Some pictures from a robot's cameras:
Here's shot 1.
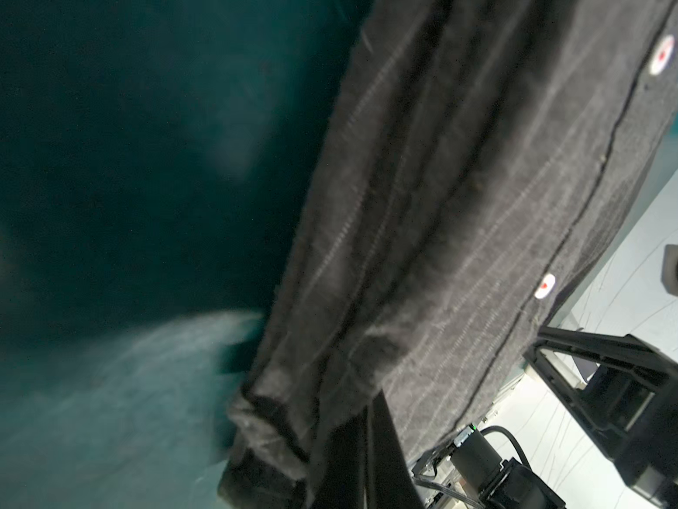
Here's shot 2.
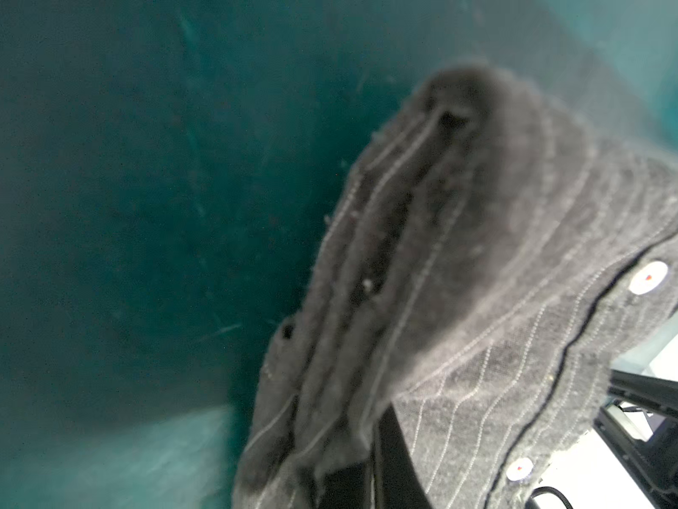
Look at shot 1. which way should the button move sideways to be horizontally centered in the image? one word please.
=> Left
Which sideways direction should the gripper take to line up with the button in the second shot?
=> Right
